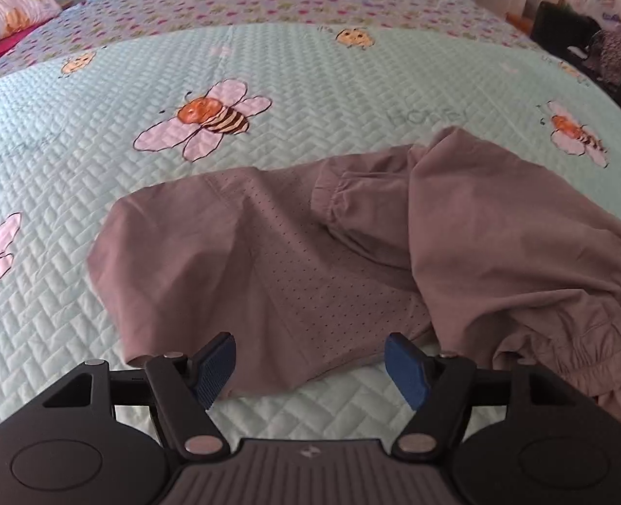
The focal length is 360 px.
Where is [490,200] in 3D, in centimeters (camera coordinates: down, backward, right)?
(-3.5, -22.2, 12.1)

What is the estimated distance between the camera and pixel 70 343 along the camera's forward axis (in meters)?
0.222

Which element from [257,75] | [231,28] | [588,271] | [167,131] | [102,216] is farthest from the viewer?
[231,28]

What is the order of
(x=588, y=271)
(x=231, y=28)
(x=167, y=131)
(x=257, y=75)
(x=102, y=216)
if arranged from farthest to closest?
(x=231, y=28)
(x=257, y=75)
(x=167, y=131)
(x=102, y=216)
(x=588, y=271)

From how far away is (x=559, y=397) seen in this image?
0.068 metres

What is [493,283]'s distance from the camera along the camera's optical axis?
20.0 cm

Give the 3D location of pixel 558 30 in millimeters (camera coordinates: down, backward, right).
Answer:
(-989, -1111, 1111)

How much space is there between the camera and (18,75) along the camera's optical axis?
559mm

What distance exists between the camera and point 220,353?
0.117 m

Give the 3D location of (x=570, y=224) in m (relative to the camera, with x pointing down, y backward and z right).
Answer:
(-0.019, -0.199, 0.175)

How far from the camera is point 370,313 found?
0.240 m

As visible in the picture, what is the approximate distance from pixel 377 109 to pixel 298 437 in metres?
0.378

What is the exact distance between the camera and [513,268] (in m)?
0.193

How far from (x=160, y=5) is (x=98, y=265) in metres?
0.982

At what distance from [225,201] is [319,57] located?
375 mm

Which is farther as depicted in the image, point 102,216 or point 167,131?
point 167,131

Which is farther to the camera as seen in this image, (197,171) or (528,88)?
(528,88)

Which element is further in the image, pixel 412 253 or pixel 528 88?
pixel 528 88

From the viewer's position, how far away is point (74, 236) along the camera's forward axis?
284mm

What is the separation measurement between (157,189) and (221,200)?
0.059 m

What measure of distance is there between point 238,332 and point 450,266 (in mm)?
137

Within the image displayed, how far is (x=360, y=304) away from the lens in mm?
241

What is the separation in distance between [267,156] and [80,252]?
0.204 metres
